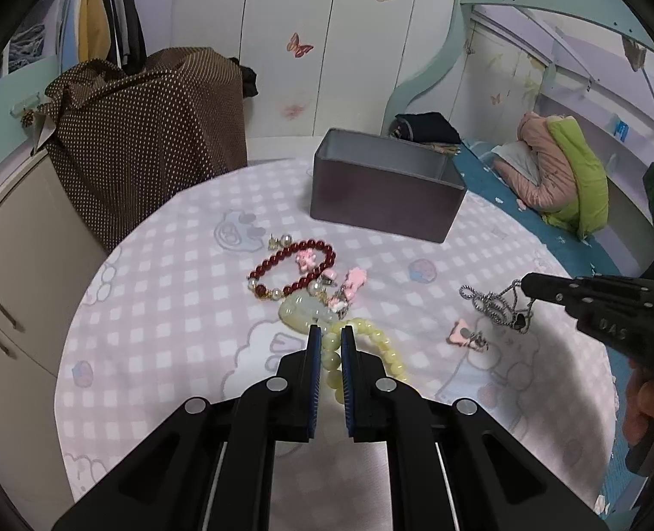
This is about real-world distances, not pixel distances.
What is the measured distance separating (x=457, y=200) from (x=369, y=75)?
48.36 inches

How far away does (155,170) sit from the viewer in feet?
1.662

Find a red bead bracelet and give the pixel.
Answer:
(291,266)

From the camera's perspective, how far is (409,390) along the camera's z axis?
0.074 meters

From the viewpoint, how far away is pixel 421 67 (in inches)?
40.36

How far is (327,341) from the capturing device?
127mm

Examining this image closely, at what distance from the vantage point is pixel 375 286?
0.208 metres

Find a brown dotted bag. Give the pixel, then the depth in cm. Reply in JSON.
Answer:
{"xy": [145, 133], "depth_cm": 44.0}

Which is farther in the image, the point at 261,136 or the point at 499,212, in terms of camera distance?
the point at 261,136

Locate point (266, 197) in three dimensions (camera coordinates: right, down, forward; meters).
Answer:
(-0.067, -0.075, 0.280)

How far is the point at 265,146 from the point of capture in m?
1.124

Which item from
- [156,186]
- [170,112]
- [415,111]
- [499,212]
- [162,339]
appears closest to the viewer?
[162,339]

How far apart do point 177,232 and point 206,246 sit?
42mm

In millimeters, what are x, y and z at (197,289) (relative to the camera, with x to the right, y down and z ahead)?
(-101, 18, 188)

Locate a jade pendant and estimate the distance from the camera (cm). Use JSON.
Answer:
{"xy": [302, 311], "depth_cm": 17.9}

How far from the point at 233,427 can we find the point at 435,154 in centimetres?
31.4

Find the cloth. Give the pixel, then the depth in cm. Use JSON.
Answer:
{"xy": [434, 306], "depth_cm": 20.0}

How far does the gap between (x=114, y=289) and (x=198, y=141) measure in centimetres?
44.5

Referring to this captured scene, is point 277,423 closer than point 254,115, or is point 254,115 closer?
point 277,423

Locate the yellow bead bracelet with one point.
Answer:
(375, 349)

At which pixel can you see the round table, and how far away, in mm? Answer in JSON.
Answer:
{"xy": [158, 291], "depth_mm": 181}

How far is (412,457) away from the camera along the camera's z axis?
0.048m

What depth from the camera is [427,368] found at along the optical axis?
162 mm
